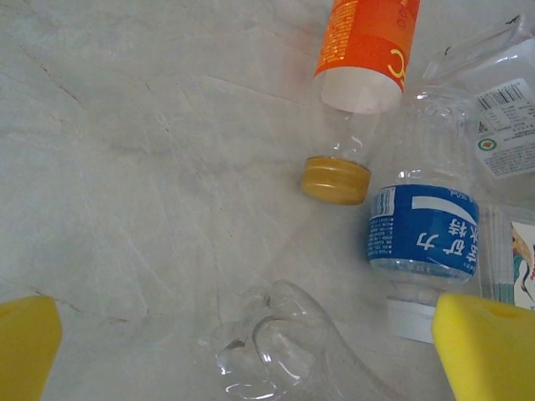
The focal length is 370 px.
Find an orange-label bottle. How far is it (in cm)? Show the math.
Pixel: (375, 6)
Edge pixels: (330, 17), (413, 33)
Size in the image = sqrt((413 - 330)^2 + (33 - 17)^2) = 85 px
Real size ≈ 5.4 cm
Depth = focal length * real size / size in the image = 370 * 5.4 / 85 = 23.5 cm
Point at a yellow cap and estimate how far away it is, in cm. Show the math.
Pixel: (337, 181)
Edge pixels: (303, 174), (367, 187)
Size in the image = sqrt((367 - 303)^2 + (187 - 174)^2) = 65 px
Real size ≈ 3.8 cm
Depth = focal length * real size / size in the image = 370 * 3.8 / 65 = 21.6 cm
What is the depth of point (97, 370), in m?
0.181
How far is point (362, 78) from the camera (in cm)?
22.1
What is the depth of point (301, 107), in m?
0.262
